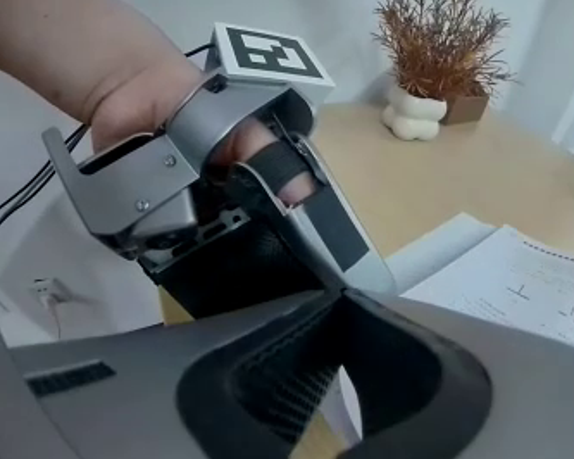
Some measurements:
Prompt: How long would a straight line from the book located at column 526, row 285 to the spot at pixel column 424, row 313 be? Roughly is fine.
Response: 0.16 metres

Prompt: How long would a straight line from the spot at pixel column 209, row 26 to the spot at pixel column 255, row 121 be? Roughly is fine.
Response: 0.34 metres

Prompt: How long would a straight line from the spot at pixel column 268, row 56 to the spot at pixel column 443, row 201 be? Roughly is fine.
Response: 0.28 metres

